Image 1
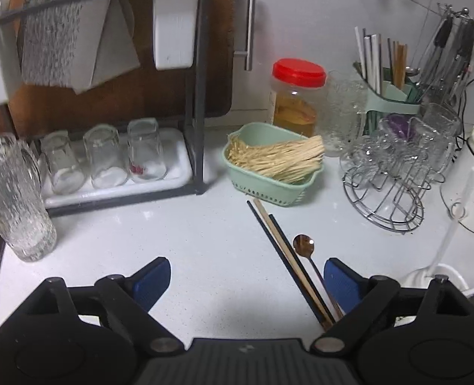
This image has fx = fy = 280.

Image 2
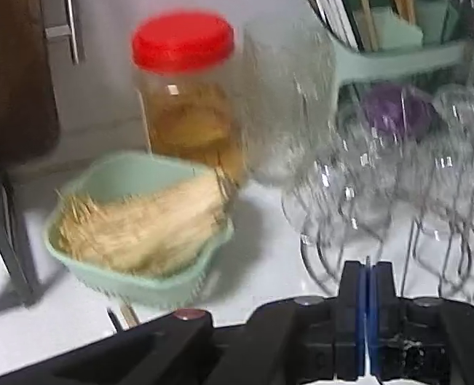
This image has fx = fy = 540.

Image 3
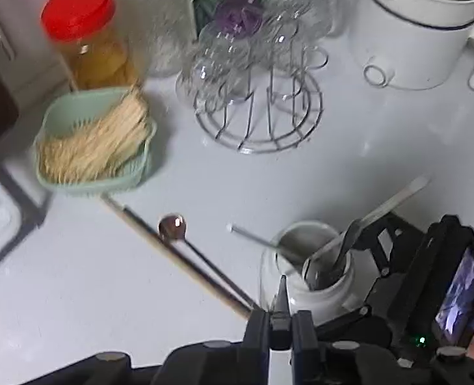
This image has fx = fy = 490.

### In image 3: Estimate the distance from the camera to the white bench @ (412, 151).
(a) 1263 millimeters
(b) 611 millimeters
(b) 611 millimeters

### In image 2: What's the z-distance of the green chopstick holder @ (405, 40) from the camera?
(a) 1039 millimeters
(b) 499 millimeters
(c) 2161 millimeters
(b) 499 millimeters

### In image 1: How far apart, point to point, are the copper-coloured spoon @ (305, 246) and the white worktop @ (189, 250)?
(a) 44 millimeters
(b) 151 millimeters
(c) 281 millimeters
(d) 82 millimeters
(b) 151 millimeters

